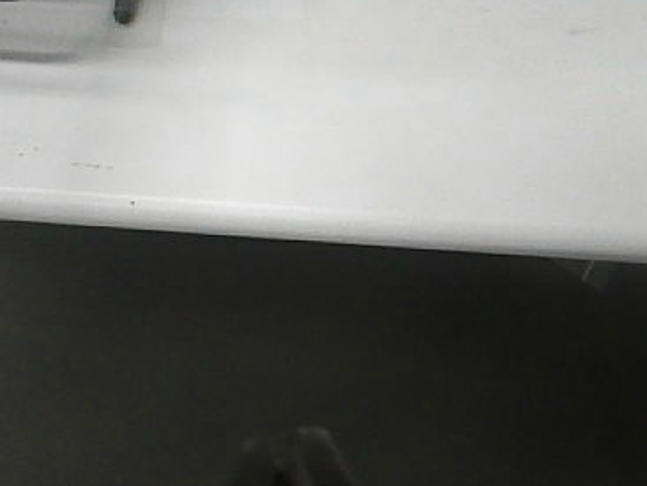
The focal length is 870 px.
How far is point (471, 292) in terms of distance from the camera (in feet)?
3.979

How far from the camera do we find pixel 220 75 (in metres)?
0.460

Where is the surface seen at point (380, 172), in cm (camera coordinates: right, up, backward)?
(2.8, 3.5, -43.4)

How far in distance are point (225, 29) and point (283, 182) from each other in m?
0.102

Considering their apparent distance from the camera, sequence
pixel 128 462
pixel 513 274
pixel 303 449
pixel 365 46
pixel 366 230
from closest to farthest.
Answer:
pixel 303 449 → pixel 366 230 → pixel 365 46 → pixel 128 462 → pixel 513 274

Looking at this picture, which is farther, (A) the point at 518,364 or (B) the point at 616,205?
(A) the point at 518,364

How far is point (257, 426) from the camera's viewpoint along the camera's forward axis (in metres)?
1.130

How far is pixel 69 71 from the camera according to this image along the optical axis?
1.504 ft

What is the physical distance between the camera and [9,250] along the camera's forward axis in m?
1.235

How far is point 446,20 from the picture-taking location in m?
0.478

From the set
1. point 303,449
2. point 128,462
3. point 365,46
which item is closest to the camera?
point 303,449

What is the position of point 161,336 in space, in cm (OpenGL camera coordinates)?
(-22.2, -12.9, -118.2)

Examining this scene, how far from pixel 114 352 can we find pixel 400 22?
815 mm

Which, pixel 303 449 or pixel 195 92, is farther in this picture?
pixel 195 92

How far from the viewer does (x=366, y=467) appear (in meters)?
1.106

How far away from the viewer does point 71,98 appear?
1.478ft

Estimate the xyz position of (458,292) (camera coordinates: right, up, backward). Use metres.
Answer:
(0.186, -0.069, -1.213)

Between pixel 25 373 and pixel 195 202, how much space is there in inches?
32.87

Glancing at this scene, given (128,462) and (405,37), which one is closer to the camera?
(405,37)

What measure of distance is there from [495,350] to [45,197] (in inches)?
33.55

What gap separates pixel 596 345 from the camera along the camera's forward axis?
1.179m

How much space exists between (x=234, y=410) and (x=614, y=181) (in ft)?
2.603

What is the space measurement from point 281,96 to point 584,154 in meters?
0.154
